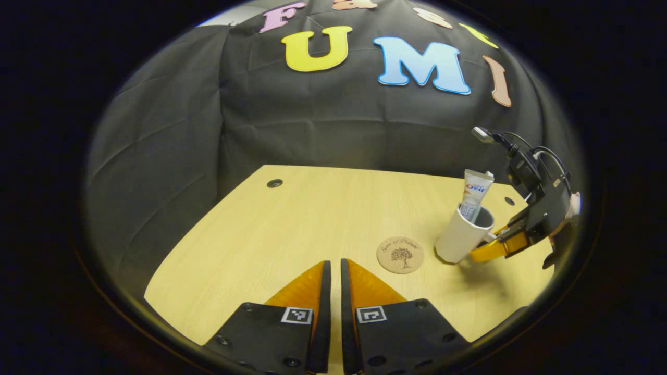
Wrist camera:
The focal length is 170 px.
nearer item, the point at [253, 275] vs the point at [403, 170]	The point at [253, 275]
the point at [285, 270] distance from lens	0.278 meters
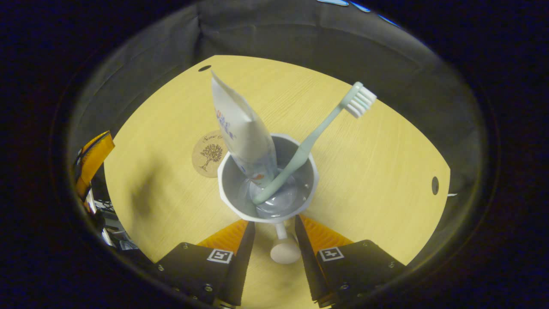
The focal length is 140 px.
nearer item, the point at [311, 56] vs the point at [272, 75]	The point at [272, 75]
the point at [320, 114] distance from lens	0.229 meters
